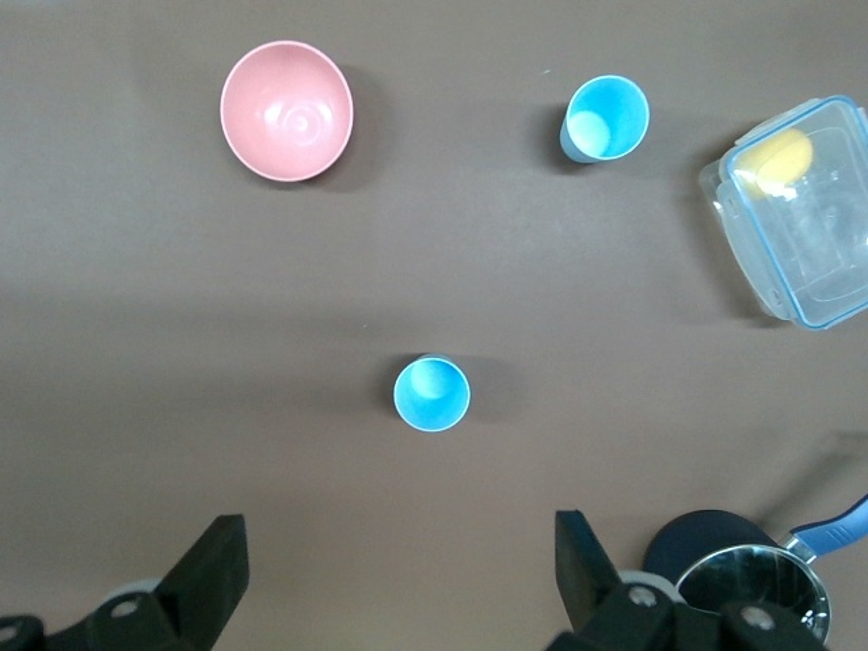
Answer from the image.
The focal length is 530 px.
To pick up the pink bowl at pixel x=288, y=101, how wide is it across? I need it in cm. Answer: 13.6 cm
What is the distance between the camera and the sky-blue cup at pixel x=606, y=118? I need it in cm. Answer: 55.9 cm
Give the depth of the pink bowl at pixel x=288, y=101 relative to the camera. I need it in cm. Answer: 56.8 cm
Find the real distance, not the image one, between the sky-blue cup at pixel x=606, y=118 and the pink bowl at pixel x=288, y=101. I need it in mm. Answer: 344 mm
